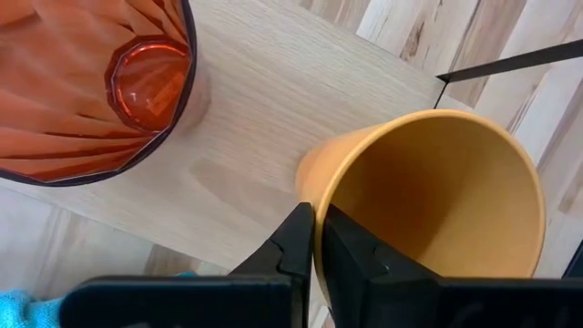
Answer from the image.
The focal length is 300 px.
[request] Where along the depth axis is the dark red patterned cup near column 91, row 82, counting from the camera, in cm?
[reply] 18.1
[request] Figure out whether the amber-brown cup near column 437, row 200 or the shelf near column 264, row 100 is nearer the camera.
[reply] amber-brown cup
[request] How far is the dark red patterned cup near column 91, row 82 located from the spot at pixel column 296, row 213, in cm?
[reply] 16.7
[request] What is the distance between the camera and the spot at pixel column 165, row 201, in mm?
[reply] 220
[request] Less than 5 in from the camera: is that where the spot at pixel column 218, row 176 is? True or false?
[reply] False
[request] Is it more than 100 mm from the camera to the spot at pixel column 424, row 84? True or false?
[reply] True
